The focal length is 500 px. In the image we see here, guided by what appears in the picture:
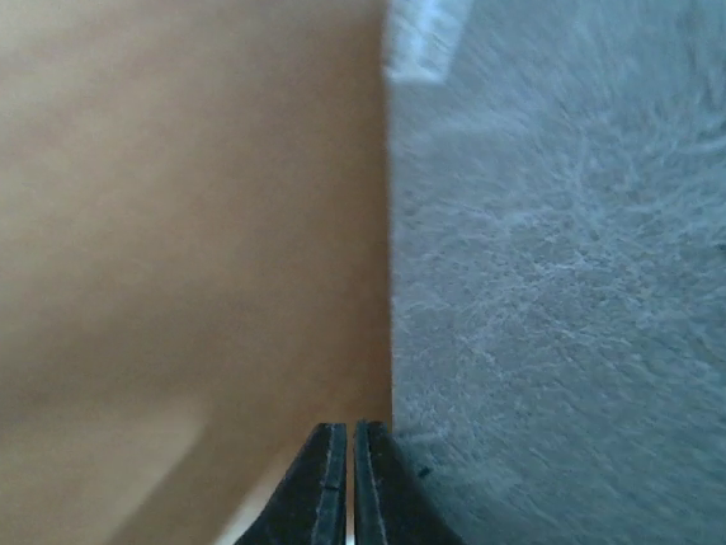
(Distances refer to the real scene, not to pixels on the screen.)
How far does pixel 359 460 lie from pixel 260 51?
92 millimetres

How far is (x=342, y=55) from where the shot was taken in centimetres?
12.9

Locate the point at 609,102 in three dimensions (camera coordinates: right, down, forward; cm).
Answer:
(6.9, -4.8, 14.1)

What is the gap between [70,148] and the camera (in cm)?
8.9

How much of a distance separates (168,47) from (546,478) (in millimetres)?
122

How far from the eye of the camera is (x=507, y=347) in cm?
11.5

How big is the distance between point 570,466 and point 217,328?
81mm

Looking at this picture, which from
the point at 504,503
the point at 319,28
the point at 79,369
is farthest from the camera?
the point at 319,28

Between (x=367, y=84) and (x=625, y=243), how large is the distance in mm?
78

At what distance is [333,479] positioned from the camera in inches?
2.90

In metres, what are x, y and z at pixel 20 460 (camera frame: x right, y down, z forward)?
(-0.055, 0.030, 0.077)

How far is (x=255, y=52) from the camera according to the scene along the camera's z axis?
0.11 m

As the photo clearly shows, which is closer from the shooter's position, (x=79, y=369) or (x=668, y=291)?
(x=79, y=369)

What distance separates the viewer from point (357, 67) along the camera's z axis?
0.13 m

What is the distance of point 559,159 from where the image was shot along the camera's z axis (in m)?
0.13

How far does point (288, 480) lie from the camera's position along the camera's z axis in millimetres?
69

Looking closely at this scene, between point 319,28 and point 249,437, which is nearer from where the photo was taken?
point 249,437

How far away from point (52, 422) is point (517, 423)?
9.1cm

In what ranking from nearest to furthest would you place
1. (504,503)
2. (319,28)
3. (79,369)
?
(79,369)
(504,503)
(319,28)

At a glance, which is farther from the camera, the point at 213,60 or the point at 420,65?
the point at 420,65

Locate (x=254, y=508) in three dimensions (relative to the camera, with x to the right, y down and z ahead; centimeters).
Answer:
(-2.2, 4.7, 9.8)

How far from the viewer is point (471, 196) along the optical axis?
0.13m
